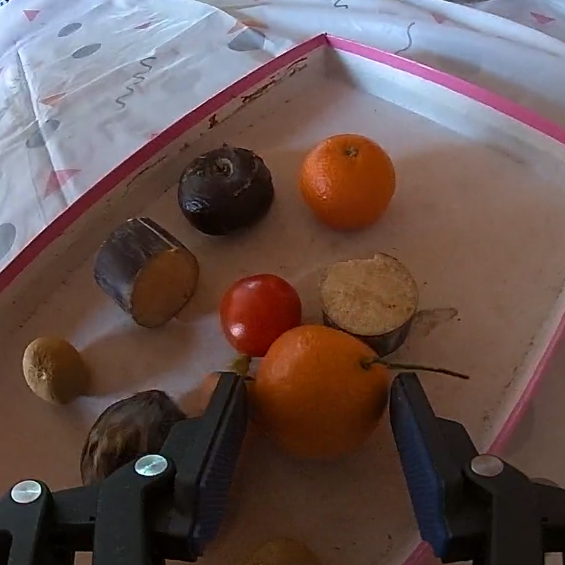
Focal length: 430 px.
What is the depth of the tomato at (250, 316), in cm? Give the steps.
True span ≈ 3.0 cm
Edges: (225, 338), (290, 284)
Span in the image = √((290 - 225)² + (338 - 284)²) = 85 px
Distance from the camera = focal length × true span / span in the image = 430 × 3.0 / 85 = 15.2 cm
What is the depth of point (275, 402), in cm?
11.5
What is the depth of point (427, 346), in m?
0.158
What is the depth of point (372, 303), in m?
0.142
